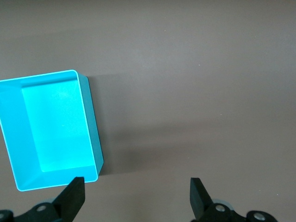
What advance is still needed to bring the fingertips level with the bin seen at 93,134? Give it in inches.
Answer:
14.6in.
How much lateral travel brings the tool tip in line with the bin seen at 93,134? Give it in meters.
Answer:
Left 0.159m.
